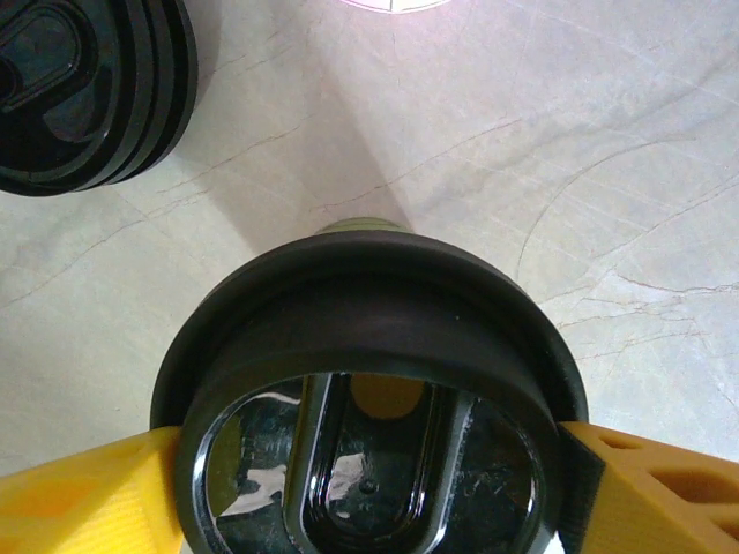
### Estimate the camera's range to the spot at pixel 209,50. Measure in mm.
I'd say 171 mm.

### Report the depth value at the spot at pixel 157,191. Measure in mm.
The camera is 188 mm from the spot at pixel 157,191.

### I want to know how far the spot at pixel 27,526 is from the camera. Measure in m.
Approximately 0.058 m.

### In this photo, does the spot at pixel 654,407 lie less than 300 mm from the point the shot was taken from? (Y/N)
Y.

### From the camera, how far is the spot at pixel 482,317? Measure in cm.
Somewhere near 8.7 cm.

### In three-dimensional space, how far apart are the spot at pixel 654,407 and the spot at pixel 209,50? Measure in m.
0.247 m

